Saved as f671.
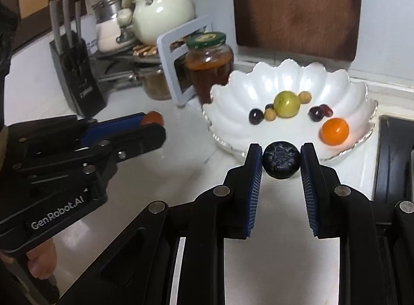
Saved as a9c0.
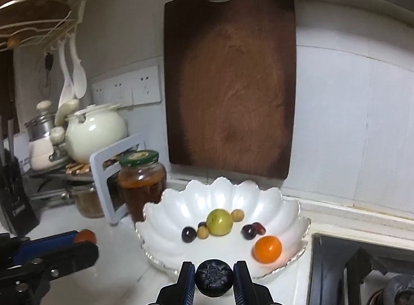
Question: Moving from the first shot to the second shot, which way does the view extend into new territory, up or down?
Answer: Up

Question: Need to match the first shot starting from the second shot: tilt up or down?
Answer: Down

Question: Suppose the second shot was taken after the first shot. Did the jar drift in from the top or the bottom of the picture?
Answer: The top

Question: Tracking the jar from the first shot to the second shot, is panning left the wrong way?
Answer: No

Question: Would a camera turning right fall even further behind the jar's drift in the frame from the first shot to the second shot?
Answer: Yes

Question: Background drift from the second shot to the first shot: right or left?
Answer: Right

